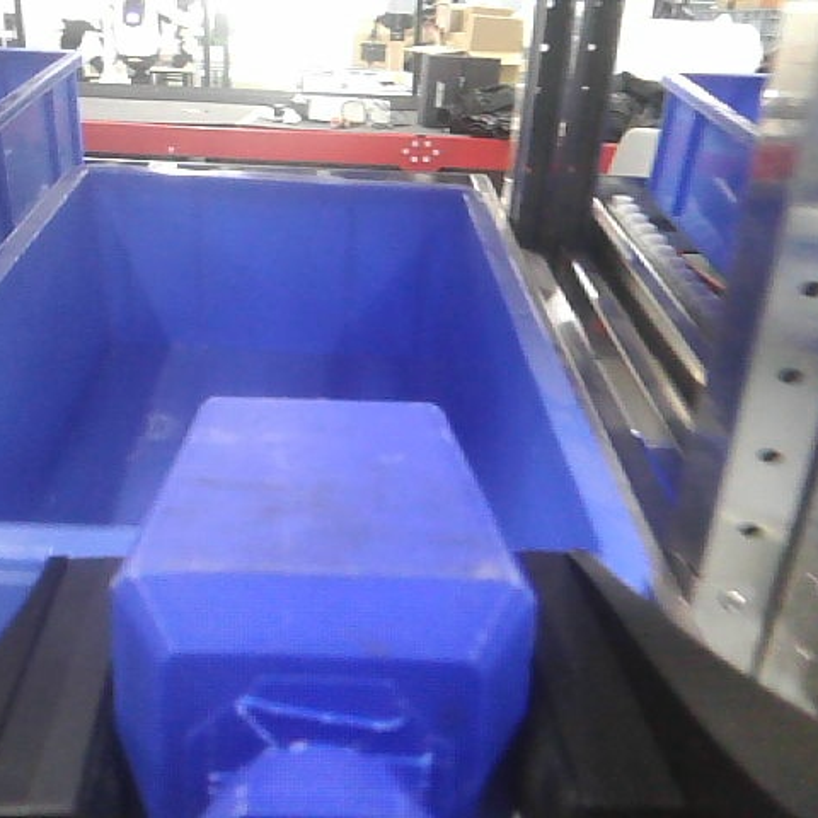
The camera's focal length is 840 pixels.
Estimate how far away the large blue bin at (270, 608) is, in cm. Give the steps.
Actual span: about 3.8 cm
Endpoints: (113, 608), (534, 608)
Span in pixels = 534 - 113 = 421 px
Distance = focal length * actual span / span in pixels = 840 * 3.8 / 421 = 7.6 cm
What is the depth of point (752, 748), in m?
0.067
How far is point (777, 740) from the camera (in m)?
0.069
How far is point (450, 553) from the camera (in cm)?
8.2
